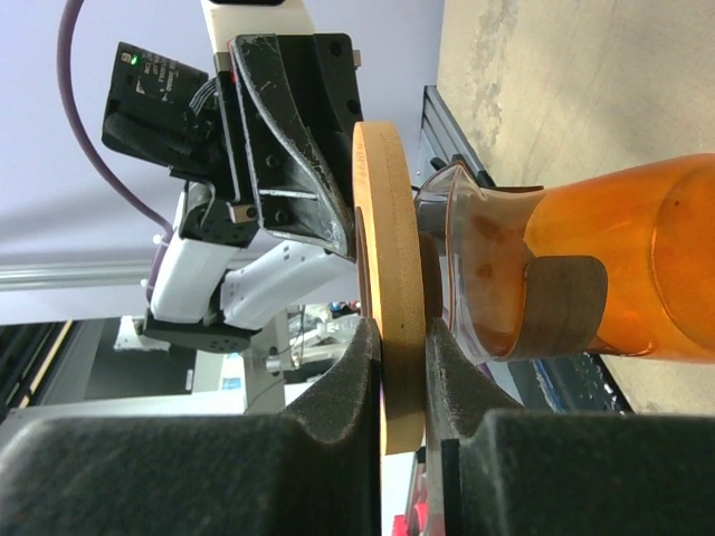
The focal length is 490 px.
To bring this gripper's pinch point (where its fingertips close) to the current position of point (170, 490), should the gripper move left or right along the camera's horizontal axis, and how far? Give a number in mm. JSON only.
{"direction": "left", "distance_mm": 27}

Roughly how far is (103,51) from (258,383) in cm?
88.3

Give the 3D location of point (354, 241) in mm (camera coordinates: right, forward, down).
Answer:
(-1, 216, -12)

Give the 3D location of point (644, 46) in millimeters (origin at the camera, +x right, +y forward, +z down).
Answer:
(148, 235, -115)

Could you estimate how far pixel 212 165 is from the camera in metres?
0.35

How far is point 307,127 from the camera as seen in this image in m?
0.24

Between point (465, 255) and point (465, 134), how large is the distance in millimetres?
435

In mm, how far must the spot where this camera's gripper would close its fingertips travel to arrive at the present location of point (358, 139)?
60

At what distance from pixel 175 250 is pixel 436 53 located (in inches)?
17.77

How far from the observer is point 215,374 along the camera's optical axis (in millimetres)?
3183

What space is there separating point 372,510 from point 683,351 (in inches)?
6.32

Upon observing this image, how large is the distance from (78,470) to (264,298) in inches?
21.22

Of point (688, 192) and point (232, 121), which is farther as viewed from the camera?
point (232, 121)

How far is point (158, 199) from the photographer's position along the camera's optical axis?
0.75 meters

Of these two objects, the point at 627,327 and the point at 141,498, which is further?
the point at 627,327

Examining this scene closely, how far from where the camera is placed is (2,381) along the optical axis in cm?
312.5

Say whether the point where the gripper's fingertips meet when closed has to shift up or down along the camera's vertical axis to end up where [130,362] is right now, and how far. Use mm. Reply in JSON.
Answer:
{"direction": "down", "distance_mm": 206}

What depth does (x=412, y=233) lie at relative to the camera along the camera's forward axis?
12.4 centimetres

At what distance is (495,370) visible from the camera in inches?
18.11

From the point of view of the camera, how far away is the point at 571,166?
0.31 meters

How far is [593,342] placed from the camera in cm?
16.7

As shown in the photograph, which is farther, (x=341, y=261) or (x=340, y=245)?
(x=341, y=261)

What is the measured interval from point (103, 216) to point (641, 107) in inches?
30.51

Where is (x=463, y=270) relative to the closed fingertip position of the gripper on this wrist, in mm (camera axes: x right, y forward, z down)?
(19, 5, -17)

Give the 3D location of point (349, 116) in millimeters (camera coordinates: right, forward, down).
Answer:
(-4, 249, -77)

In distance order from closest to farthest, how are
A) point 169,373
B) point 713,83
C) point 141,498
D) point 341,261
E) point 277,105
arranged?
1. point 141,498
2. point 713,83
3. point 277,105
4. point 341,261
5. point 169,373

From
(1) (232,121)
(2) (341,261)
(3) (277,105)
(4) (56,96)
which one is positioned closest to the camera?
(3) (277,105)
